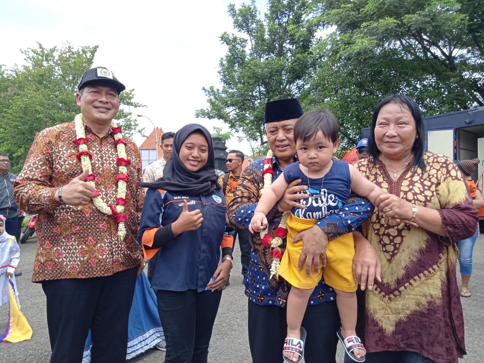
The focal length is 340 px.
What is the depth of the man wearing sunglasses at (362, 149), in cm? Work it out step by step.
Edge pixels: (362, 138), (362, 159)
True size ≈ 31.4 cm
Apparent size = 159 - 138 = 21 px
Depth = focal length × true size / apparent size = 340 × 31.4 / 21 = 508.4 cm
